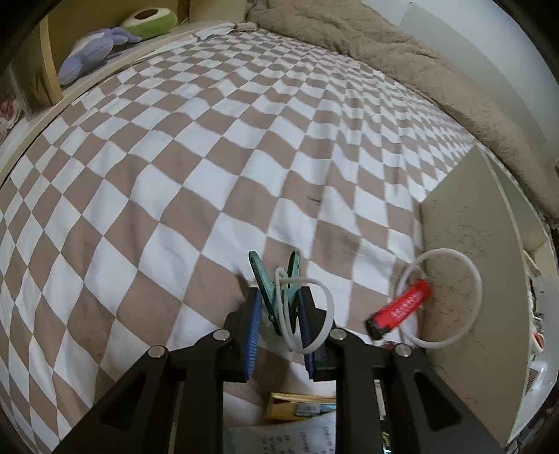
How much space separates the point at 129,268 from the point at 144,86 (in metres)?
0.278

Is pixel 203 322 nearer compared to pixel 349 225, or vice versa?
pixel 203 322

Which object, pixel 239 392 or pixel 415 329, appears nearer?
pixel 239 392

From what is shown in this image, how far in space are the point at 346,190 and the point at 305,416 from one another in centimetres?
19.8

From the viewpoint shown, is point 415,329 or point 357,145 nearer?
point 415,329

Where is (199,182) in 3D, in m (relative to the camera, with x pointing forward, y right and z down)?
(0.163, -0.063, -0.047)

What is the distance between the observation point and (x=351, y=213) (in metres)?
0.190

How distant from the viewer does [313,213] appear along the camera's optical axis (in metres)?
0.180

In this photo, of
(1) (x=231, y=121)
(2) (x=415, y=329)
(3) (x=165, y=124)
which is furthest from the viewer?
(1) (x=231, y=121)

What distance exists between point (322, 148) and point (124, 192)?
20.3 centimetres

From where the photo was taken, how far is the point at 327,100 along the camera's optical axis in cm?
28.2

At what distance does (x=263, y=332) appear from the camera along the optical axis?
0.419ft

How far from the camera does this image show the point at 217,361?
62 millimetres

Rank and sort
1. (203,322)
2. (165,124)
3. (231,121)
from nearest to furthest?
(203,322), (165,124), (231,121)

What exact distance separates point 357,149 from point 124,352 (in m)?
0.310

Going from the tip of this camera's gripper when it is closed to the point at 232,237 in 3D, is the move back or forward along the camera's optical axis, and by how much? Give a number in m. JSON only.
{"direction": "forward", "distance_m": 0.020}

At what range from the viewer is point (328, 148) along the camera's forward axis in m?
0.220

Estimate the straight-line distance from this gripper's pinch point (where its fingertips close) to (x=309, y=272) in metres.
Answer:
0.035

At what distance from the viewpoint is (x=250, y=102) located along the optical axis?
0.774 feet

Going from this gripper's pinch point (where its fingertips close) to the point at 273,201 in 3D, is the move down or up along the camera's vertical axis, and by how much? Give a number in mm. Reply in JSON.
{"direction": "up", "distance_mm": 66}

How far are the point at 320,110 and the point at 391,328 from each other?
286mm

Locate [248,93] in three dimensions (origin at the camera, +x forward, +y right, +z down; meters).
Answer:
(0.246, -0.039, -0.203)

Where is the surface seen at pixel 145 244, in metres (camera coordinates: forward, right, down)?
(0.128, -0.090, 0.003)

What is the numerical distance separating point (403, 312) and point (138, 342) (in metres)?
0.193

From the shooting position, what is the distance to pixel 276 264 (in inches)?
5.93

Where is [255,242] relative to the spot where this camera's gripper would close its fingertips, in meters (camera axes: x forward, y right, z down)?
(0.023, -0.015, -0.033)

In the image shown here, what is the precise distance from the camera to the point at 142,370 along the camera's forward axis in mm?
49
